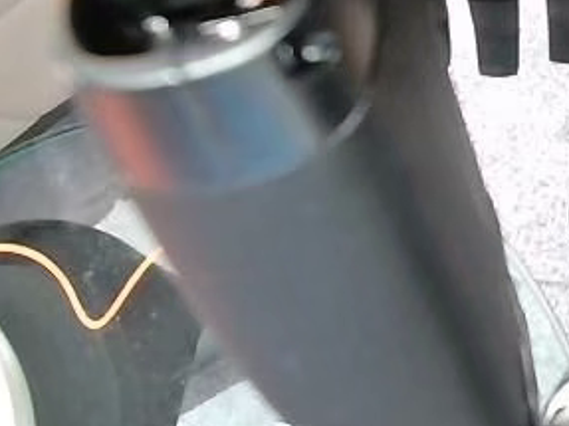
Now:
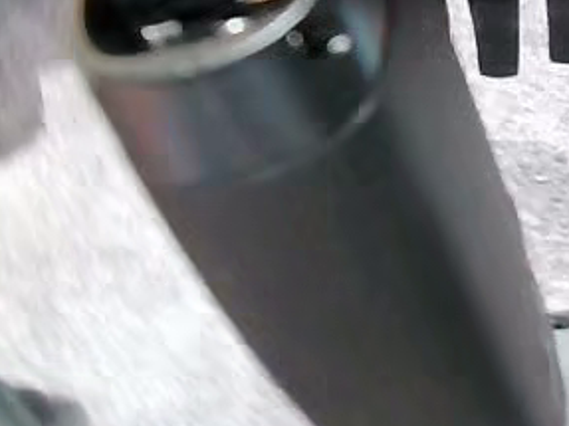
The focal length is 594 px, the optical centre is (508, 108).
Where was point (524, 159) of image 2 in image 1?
out of view
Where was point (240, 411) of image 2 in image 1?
hidden
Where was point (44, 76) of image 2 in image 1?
hidden
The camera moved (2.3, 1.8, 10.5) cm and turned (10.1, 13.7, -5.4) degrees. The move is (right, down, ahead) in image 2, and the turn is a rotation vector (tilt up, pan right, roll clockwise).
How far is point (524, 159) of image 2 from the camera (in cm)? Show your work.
In image 1: out of view, so can't triangulate
Depth by eye ≈ 49.4 cm
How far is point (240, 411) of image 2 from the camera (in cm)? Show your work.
In image 1: hidden, so can't triangulate
Depth by eye ≈ 43.5 cm
